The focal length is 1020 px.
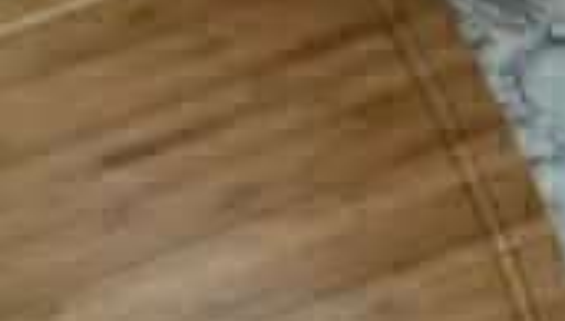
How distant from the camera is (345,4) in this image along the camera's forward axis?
1.308ft

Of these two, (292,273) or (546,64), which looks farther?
(546,64)

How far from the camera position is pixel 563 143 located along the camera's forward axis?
0.407 meters

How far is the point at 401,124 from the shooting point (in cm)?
39.1

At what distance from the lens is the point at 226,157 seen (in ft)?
1.278

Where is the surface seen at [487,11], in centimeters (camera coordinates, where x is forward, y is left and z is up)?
(41.6, -8.4, 6.1)

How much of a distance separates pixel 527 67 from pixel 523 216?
2.55 inches

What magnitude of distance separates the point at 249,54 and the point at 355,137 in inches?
2.06

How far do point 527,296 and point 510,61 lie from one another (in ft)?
0.314

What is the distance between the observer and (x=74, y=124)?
1.284 ft

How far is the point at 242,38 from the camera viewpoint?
397mm

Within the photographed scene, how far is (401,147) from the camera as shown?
0.390 metres

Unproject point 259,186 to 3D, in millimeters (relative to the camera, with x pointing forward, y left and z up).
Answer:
(388, 9, -10)

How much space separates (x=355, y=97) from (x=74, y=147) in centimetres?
10.9

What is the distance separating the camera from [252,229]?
0.385 metres

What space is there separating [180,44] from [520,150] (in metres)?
0.138

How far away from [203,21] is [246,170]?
6.1cm

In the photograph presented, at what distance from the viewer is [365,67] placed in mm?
395

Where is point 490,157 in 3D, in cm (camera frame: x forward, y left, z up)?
(38.9, -7.9, 0.1)
